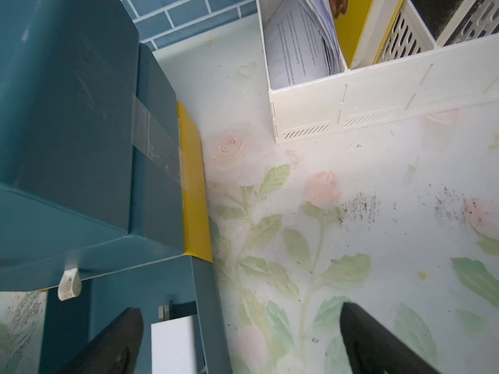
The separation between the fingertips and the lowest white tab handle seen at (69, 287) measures 16.4 centimetres.
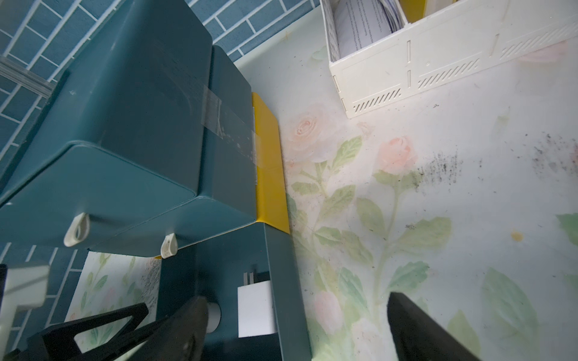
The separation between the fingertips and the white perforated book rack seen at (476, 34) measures 29.7 centimetres.
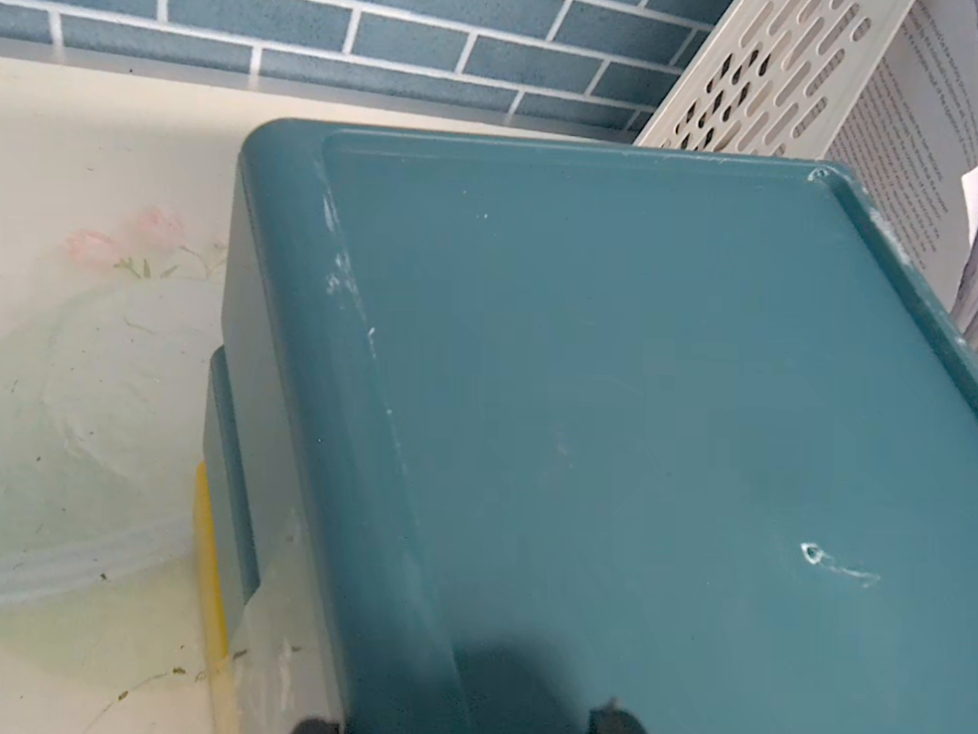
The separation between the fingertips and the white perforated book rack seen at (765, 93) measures 39.2 centimetres.
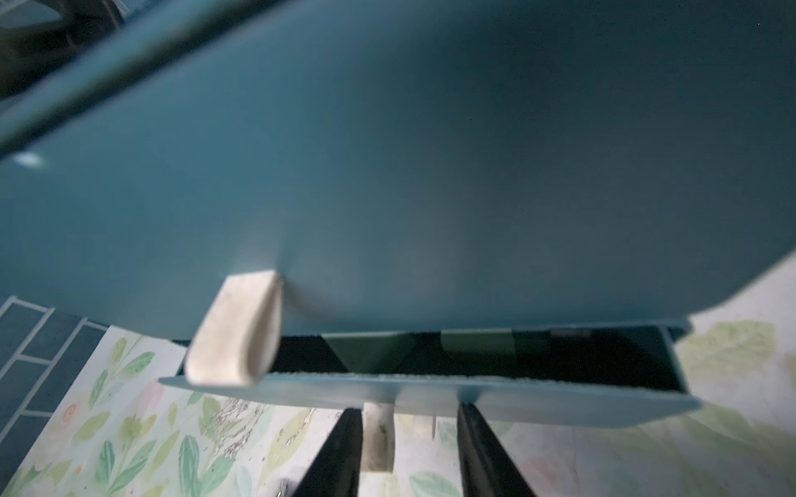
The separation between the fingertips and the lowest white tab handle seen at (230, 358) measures 6.5 centimetres.
